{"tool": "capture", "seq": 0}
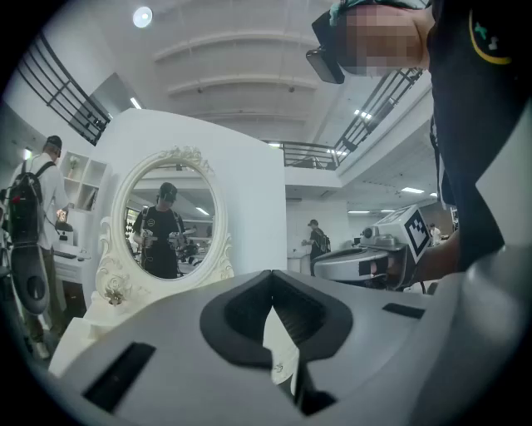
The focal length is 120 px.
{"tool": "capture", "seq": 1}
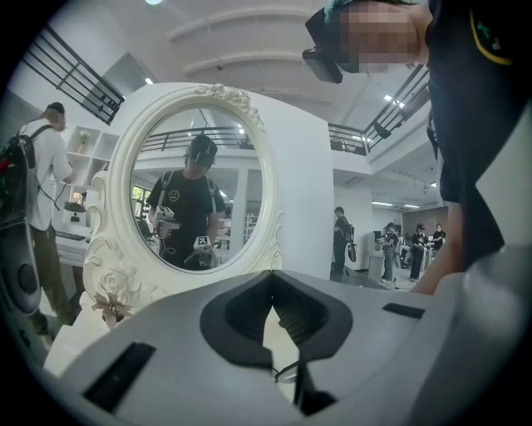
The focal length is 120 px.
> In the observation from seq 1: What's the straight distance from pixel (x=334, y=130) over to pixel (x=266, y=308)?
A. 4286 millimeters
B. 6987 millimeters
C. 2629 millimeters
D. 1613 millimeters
C.
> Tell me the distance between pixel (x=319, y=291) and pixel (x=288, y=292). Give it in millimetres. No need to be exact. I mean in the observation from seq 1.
23 millimeters
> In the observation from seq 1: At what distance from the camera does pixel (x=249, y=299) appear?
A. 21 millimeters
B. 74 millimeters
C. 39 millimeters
B.
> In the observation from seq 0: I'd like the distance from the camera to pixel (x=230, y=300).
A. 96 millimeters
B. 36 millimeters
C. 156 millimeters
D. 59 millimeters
D.
